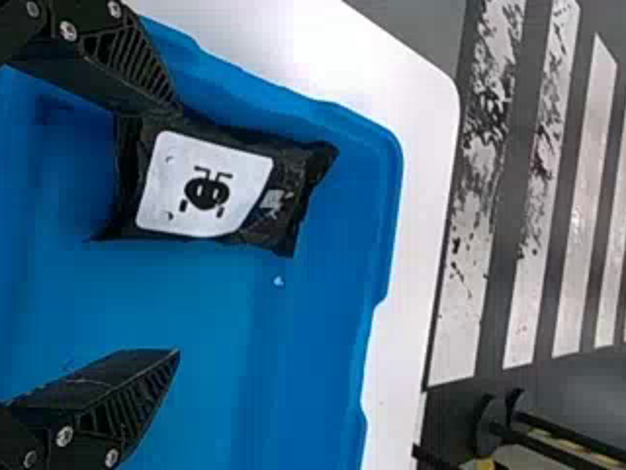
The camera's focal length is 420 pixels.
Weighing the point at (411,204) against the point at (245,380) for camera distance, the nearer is the point at (245,380).
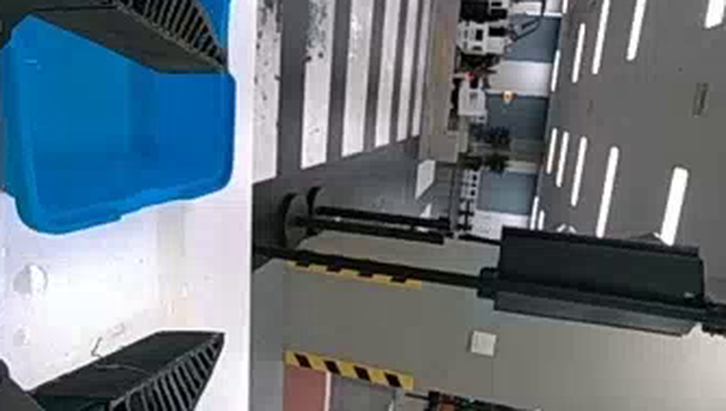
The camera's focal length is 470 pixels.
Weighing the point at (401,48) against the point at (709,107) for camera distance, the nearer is the point at (709,107).
